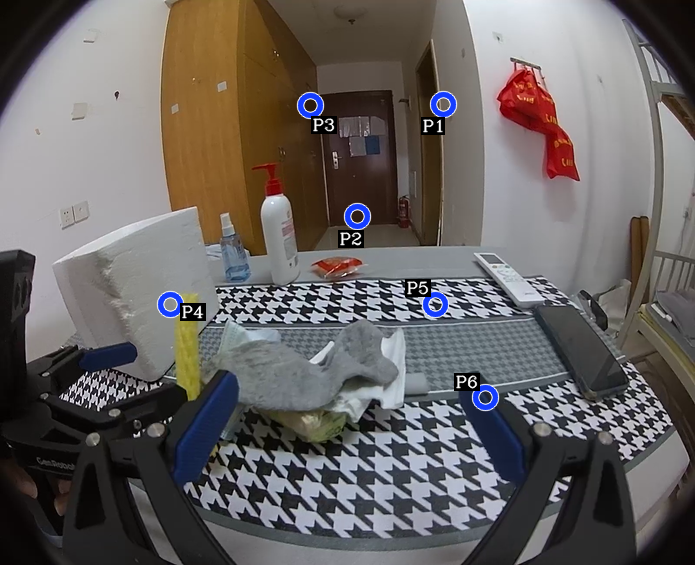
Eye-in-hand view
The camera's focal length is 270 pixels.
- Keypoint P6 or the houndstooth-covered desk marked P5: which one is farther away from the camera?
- The houndstooth-covered desk marked P5
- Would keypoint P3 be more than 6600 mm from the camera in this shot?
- Nope
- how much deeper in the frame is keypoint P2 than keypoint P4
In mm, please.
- 3584 mm
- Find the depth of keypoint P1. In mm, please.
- 1487 mm
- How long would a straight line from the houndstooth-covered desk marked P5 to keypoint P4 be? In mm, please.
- 336 mm
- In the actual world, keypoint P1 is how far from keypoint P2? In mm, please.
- 2435 mm
